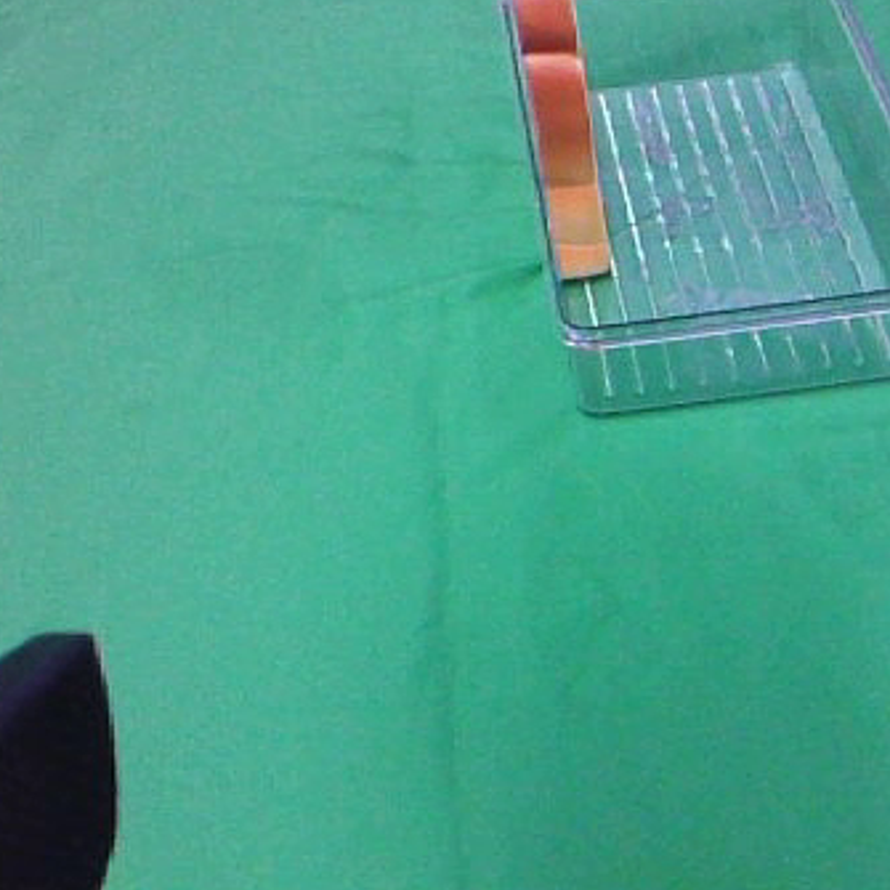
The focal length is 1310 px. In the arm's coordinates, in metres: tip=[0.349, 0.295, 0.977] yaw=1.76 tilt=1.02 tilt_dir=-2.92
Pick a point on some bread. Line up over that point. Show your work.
Bread: pixel (548, 46)
Going straight down, the gripper lands: below the image
Error right in the image ≈ -0.005 m
Error up in the image ≈ 0.282 m
Image right, in the arm's axes = (cos(yaw), sin(yaw)) = (cos(1.76), sin(1.76)) = (-0.188, 0.982)
Image up, in the arm's axes = (-sin(yaw), cos(yaw)) = (-0.982, -0.188)
Move = error right · image right + error up · image up = -0.005 · (-0.188, 0.982) + 0.282 · (-0.982, -0.188) = (-0.276, -0.058) m
Goal = tip + move = (0.349, 0.295) + (-0.276, -0.058) = (0.073, 0.237) m
Distance to move = √((-0.276)² + (-0.058)²) = 0.282 m
Lined up to begin with (within 0.02 m)? 0.282 ≥ 0.02, so no
